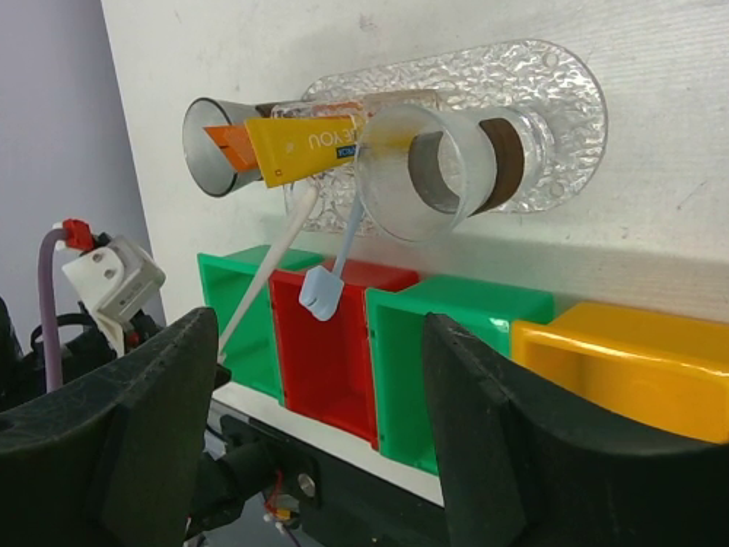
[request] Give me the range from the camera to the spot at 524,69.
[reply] 38.3 cm
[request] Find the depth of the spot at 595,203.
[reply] 37.8 cm
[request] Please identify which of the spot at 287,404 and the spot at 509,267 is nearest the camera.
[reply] The spot at 509,267
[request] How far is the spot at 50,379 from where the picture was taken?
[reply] 32.7 cm
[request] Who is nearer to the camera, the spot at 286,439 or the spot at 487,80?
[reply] The spot at 487,80
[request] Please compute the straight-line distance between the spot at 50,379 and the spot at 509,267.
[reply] 31.8 cm
